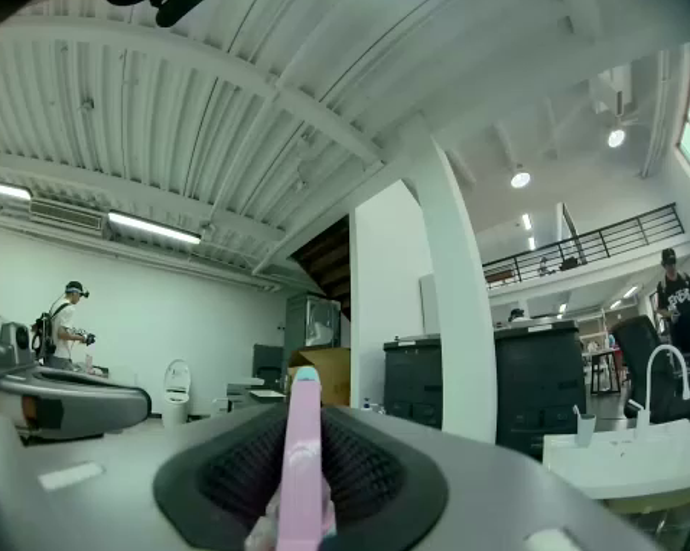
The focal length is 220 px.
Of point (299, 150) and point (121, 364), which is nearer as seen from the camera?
point (299, 150)

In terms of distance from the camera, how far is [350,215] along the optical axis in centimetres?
225.5

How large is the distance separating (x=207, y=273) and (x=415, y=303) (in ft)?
10.643

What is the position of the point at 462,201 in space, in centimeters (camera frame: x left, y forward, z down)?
(-76.2, 134.4, -48.2)

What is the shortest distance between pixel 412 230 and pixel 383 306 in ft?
4.756

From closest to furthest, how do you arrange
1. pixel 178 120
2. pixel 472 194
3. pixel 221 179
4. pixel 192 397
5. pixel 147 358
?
pixel 178 120, pixel 221 179, pixel 147 358, pixel 192 397, pixel 472 194

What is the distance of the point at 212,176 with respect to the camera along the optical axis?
1.929 m

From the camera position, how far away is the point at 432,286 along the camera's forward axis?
255.8 cm

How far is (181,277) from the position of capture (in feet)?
10.171

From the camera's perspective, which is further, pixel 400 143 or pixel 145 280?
pixel 145 280

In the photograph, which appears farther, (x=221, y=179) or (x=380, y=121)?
(x=221, y=179)

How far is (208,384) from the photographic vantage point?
112.47 inches

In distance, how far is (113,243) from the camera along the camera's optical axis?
220.1 cm

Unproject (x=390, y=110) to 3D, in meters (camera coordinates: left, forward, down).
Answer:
(-0.384, 1.502, -1.263)

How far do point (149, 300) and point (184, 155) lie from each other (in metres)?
2.478

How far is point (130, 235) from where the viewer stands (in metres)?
2.637

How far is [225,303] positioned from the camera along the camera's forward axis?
352.5 cm

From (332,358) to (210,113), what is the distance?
2302mm

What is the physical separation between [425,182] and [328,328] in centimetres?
191.0

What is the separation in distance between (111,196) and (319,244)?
271.9 centimetres

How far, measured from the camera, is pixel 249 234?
2620 millimetres

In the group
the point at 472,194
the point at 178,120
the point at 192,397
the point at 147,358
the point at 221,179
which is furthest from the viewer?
the point at 472,194

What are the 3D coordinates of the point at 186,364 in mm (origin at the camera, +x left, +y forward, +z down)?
(2508, 2734, 1406)
